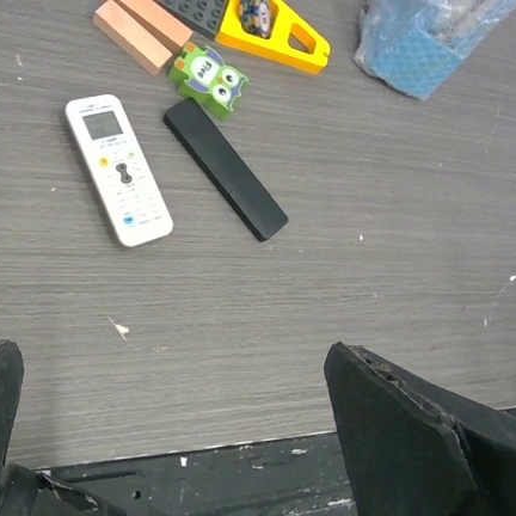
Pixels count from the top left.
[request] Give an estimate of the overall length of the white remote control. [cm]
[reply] ~13 cm
